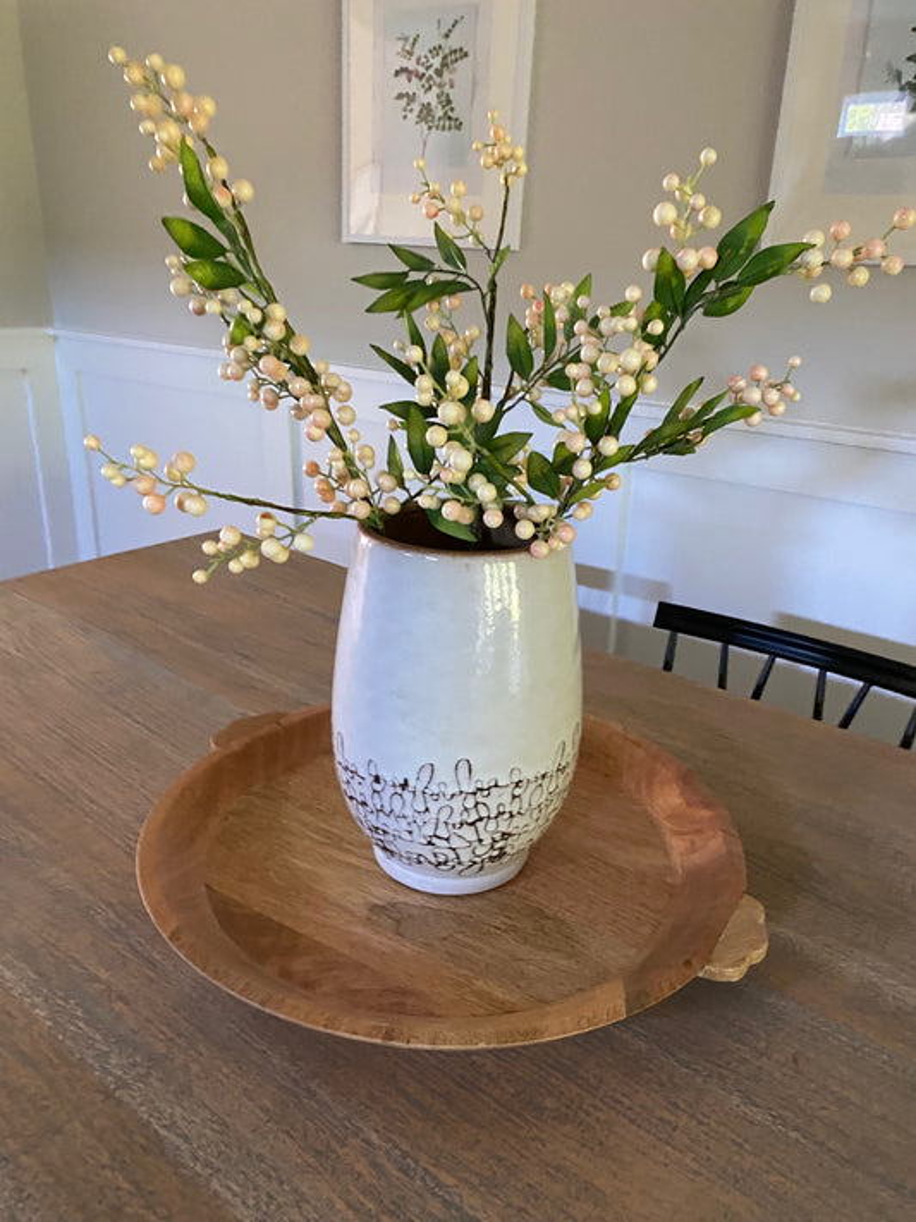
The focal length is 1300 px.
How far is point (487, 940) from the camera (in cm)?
92.9
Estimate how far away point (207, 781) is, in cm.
107.7
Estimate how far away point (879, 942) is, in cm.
95.8
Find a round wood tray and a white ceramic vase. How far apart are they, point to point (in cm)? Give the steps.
Round wood tray: at (442, 954), depth: about 91.4 cm
White ceramic vase: at (456, 705), depth: about 88.7 cm
Offset across the image: about 17.8 cm
Depth offset = 91.4 - 88.7 = 2.7 cm
Straight-line distance = sqrt(offset across the image^2 + depth offset^2) = sqrt(17.8^2 + 2.7^2) = 18.0 cm
